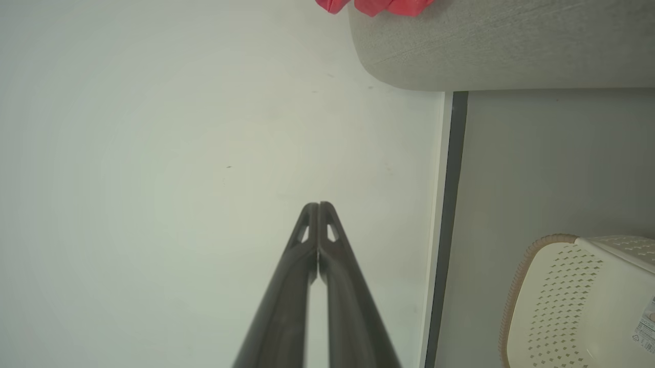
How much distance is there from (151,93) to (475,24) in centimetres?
58.5

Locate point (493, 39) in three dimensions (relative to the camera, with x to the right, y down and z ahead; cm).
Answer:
(12.0, -12.0, 17.8)

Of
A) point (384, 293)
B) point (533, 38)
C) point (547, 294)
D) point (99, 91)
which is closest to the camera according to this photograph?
point (533, 38)

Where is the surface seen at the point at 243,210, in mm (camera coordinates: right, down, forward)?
(-211, 15, 623)

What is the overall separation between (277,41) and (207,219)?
1.428 ft

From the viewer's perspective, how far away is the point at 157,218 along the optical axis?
589 mm

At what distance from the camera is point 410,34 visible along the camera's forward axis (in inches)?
10.32

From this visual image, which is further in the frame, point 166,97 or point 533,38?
point 166,97

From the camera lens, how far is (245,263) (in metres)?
0.67

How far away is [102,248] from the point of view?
1.922 feet

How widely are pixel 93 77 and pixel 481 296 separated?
994mm

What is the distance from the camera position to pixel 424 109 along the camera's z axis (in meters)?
0.63

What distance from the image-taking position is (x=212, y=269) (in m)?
0.66

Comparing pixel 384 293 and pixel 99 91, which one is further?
pixel 384 293

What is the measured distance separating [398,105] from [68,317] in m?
1.01

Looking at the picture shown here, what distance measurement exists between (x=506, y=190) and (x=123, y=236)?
87.8 cm

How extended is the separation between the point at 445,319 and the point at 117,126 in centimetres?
99.8

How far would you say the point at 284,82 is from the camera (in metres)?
0.55

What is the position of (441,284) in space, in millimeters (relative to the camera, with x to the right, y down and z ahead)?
(350, 251, 782)

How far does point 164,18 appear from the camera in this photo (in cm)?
47.2

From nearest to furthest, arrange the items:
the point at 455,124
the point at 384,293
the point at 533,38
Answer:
the point at 533,38, the point at 455,124, the point at 384,293

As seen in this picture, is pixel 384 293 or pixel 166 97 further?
pixel 384 293

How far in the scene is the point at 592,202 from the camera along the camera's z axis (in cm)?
37.9
